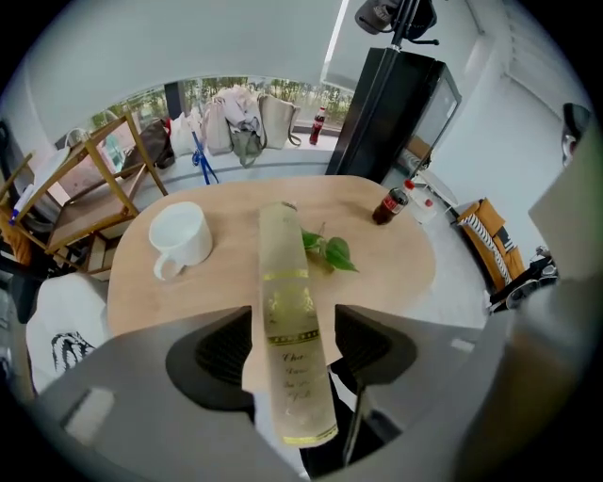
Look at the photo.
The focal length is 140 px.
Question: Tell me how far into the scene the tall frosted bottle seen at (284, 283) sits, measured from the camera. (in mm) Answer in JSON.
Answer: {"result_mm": 108}

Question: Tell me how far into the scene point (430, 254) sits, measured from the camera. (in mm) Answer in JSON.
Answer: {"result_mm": 377}

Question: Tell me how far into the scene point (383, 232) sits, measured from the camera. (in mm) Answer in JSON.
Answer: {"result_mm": 388}

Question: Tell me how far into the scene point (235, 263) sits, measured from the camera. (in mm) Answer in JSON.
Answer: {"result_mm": 262}

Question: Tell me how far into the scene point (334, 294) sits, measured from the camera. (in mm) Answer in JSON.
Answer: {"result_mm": 263}

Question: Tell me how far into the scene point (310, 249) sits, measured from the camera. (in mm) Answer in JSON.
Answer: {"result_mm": 302}

